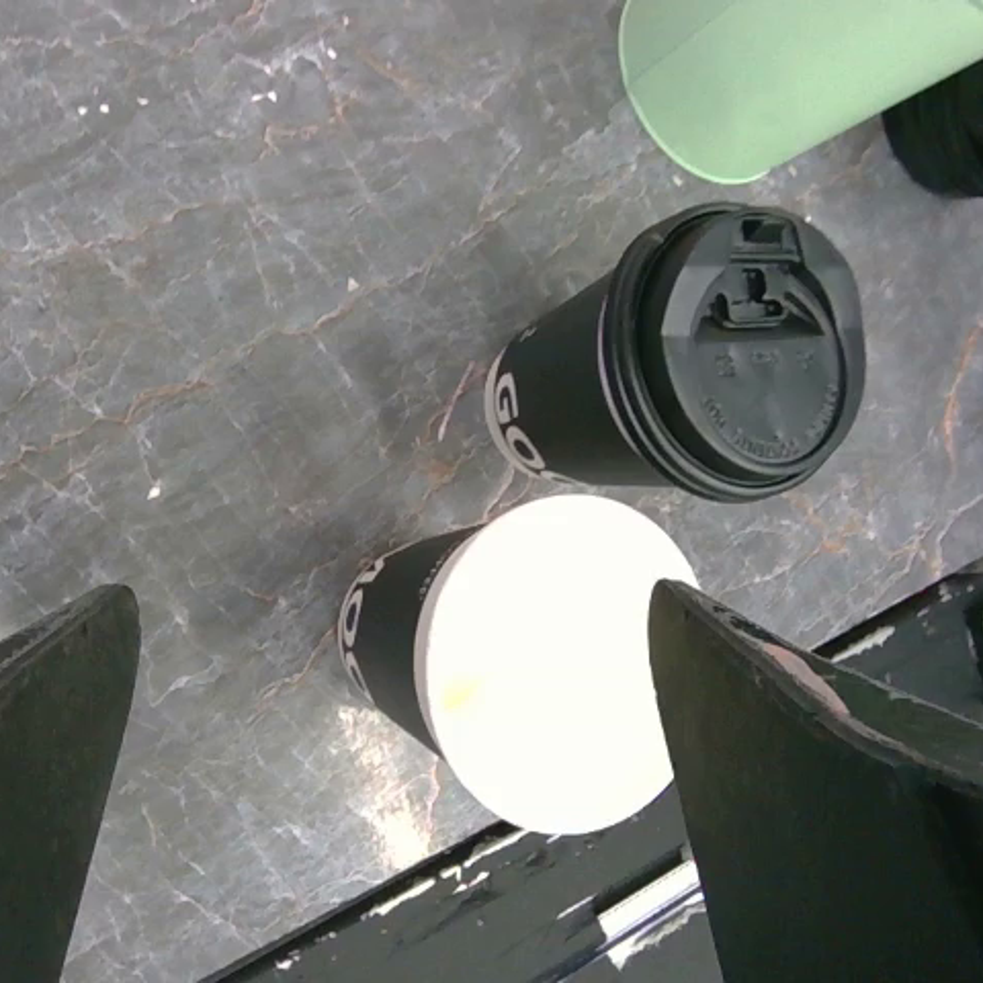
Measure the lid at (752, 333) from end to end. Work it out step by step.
True size: about 7.8 cm
Opposite edges: (752, 209), (752, 486)
Size in pixels = 486 - 209 = 277 px
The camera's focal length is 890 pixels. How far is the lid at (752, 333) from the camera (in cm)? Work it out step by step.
Depth = focal length * true size / size in pixels = 890 * 7.8 / 277 = 25.1 cm
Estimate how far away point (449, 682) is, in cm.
21.8
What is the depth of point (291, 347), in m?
0.322
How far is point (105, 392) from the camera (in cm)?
29.6
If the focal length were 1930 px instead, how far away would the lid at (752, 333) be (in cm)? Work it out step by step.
Depth = focal length * true size / size in pixels = 1930 * 7.8 / 277 = 54.3 cm
